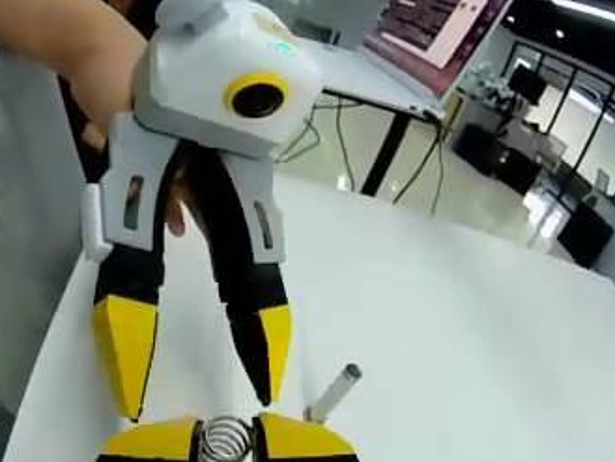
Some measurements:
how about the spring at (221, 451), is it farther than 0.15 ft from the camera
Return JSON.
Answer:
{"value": true}
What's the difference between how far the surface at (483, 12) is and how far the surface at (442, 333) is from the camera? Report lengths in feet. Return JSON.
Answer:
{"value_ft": 0.4}
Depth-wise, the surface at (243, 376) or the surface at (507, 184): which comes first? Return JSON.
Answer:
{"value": "surface at (243, 376)"}
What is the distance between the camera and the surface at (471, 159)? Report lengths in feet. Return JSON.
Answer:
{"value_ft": 15.6}
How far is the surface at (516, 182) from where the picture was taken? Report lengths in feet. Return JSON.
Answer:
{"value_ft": 15.2}
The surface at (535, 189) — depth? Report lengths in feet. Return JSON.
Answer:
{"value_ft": 15.0}
